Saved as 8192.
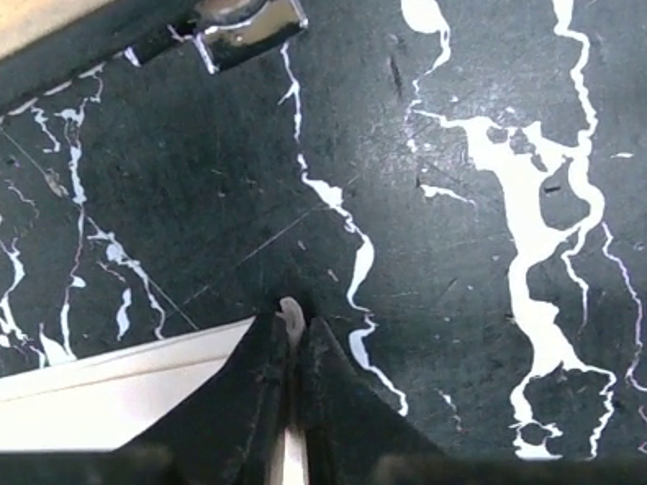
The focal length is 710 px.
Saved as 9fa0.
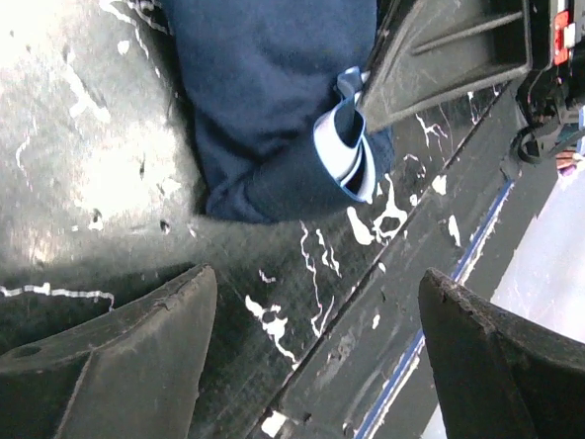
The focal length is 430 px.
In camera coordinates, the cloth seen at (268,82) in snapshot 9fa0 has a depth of 148 mm.
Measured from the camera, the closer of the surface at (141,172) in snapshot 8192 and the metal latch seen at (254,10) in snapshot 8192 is the metal latch seen at (254,10) in snapshot 8192.
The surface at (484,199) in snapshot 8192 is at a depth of 141 mm.
